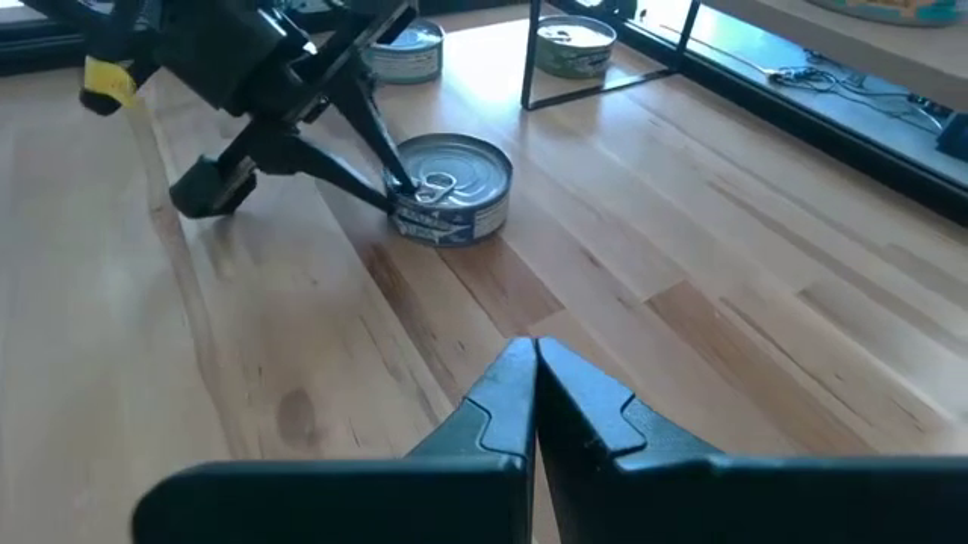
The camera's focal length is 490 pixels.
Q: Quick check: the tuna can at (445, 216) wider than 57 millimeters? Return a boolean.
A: true
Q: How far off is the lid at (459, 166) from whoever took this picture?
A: It's 33.1 centimeters away.
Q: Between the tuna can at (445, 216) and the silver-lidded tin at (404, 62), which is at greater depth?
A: That would be the silver-lidded tin.
